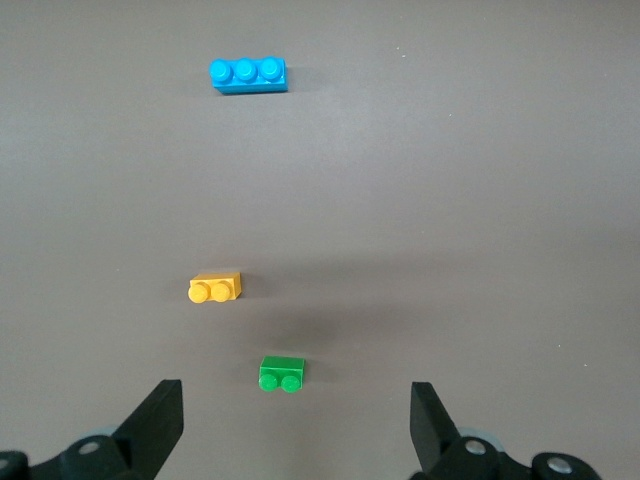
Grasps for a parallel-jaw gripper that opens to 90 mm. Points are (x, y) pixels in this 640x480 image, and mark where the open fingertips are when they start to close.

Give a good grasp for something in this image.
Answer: [[213, 264], [222, 307]]

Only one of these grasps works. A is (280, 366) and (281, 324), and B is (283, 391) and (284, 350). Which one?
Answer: B

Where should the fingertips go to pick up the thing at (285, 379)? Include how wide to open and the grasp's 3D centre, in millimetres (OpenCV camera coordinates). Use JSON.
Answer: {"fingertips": [[282, 348], [284, 394]], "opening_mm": 73, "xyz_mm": [-60, 192, 584]}

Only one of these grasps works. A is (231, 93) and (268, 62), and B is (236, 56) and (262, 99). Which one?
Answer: B

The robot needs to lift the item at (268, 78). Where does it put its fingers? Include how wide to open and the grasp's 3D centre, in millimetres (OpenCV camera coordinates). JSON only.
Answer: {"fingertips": [[249, 56], [252, 97]], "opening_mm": 53, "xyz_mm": [-96, -223, 516]}

